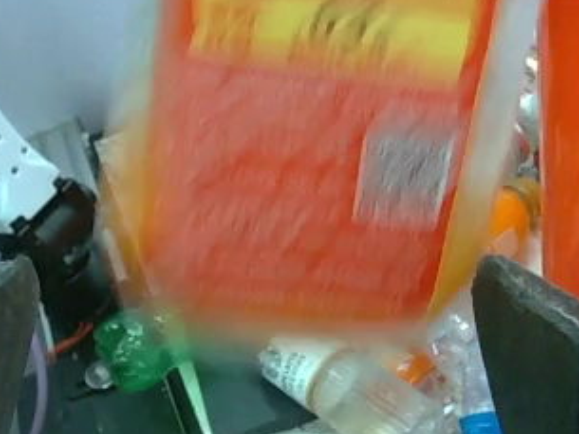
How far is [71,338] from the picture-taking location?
67.1 cm

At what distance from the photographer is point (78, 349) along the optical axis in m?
0.664

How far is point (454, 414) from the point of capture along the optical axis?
53.0 cm

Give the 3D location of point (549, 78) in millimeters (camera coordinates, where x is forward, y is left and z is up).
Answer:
(343, -121, 64)

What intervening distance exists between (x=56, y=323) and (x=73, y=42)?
0.339 metres

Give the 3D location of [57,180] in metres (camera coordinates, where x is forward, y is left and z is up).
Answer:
(0.597, 0.187, 0.029)

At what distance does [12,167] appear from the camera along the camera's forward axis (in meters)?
0.565

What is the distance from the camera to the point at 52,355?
26.21 inches

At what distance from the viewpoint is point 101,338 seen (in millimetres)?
567

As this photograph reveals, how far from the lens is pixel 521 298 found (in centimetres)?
12.0

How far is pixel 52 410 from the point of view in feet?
2.066

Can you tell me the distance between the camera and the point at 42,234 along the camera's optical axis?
583 millimetres

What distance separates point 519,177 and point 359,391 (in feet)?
0.887

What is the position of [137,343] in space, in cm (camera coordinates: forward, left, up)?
(55.5, 11.2, -9.4)
